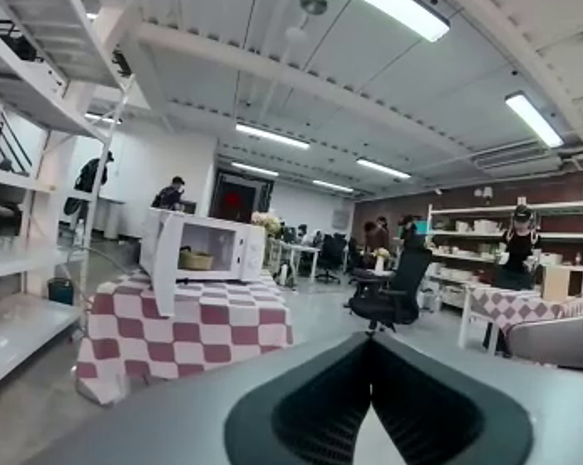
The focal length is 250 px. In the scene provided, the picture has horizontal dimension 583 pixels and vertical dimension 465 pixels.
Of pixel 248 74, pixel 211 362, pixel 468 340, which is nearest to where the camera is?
pixel 211 362

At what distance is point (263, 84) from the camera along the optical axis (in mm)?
3199

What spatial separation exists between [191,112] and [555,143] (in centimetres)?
554.3

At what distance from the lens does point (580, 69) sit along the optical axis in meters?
1.028

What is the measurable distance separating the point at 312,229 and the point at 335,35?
3.991 m

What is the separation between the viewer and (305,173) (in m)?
5.304

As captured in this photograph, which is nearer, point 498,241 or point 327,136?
point 498,241

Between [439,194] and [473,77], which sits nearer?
[473,77]

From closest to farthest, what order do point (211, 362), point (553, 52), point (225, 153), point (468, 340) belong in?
point (211, 362) < point (553, 52) < point (468, 340) < point (225, 153)

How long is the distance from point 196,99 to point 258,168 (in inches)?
69.35

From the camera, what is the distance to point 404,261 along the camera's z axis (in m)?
2.223

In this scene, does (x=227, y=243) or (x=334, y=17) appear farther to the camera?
(x=334, y=17)

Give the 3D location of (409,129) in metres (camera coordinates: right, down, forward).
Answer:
(1.607, -1.480, 3.109)

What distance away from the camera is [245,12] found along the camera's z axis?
197.2 centimetres

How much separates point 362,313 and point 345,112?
2839mm

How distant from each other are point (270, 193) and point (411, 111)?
10.947 ft

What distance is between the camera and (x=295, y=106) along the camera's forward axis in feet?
11.816

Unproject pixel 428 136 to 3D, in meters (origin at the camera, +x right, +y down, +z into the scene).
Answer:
(1.967, -1.457, 3.196)

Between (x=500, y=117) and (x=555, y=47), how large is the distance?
1.396m

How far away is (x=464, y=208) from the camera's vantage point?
12.725 ft

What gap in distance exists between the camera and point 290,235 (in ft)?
17.944

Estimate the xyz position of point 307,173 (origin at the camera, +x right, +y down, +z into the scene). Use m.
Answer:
(0.306, -1.256, 5.306)

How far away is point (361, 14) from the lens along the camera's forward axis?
5.420 feet
